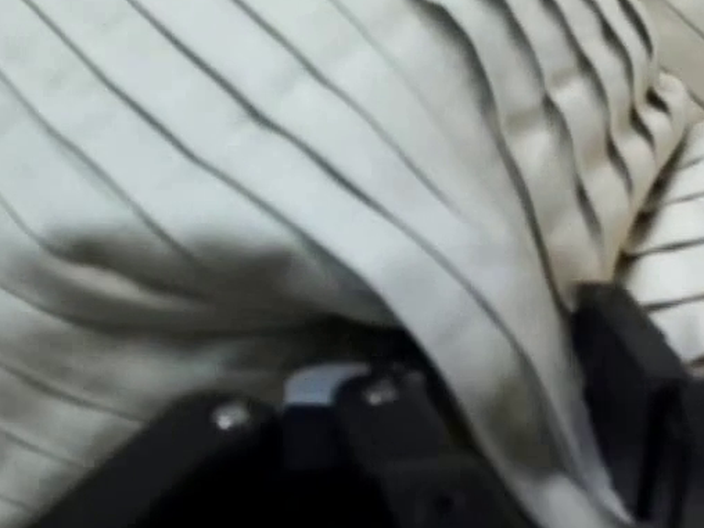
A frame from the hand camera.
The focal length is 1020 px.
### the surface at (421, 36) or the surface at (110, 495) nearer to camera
the surface at (110, 495)

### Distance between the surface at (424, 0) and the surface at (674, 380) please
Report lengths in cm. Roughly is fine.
6cm

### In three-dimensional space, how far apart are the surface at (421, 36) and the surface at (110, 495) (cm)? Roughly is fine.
8cm

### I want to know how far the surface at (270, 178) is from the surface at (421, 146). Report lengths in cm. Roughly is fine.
2cm

